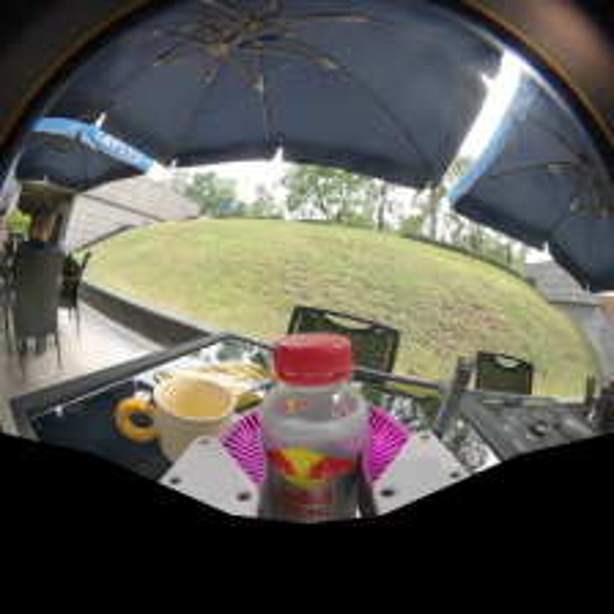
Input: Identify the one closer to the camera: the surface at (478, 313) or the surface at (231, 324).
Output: The surface at (231, 324).
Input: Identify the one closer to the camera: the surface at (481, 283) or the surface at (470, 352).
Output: The surface at (470, 352).
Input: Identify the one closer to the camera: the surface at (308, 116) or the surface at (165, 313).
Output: The surface at (308, 116).
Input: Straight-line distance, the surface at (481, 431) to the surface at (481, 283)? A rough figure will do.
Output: 4.7 m.
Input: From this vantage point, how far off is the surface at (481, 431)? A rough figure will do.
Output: 0.4 m.
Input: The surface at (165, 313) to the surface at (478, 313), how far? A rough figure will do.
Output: 4.6 m.
